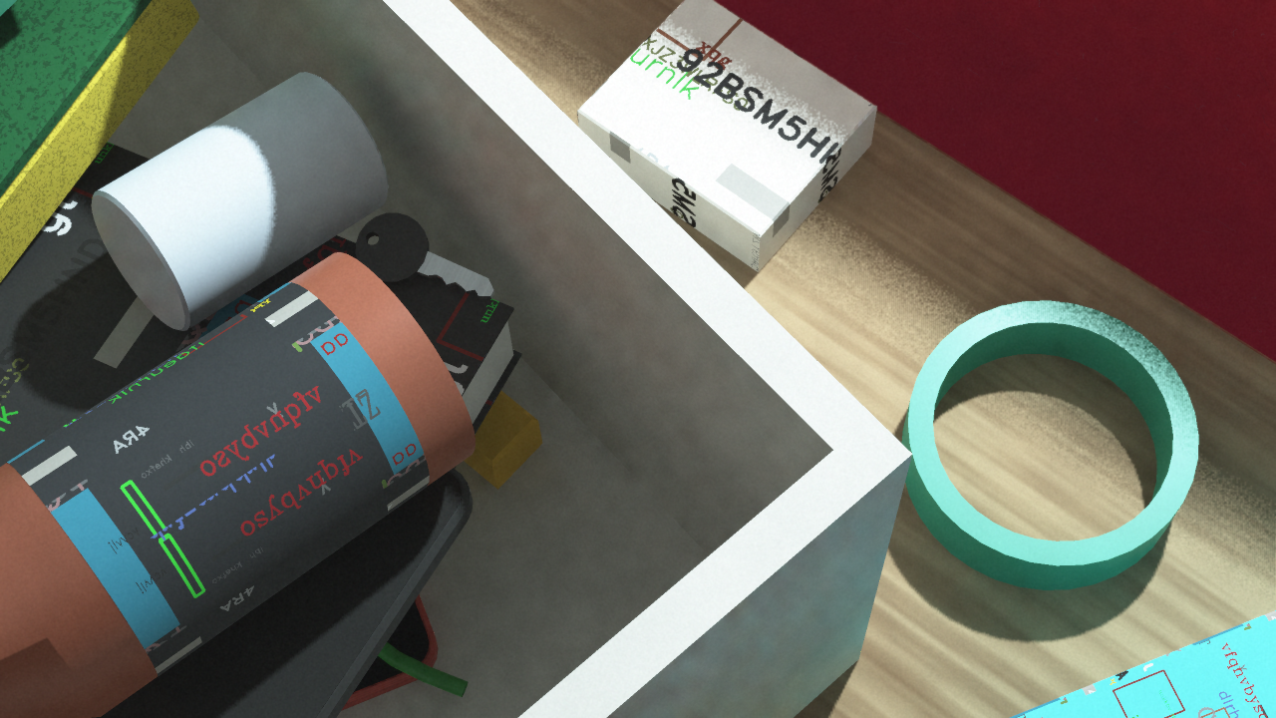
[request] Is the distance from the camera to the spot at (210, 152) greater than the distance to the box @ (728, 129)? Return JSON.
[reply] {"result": false}
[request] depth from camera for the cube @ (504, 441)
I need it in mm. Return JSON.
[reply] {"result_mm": 616}
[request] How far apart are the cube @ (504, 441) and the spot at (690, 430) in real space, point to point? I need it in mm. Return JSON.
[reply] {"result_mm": 93}
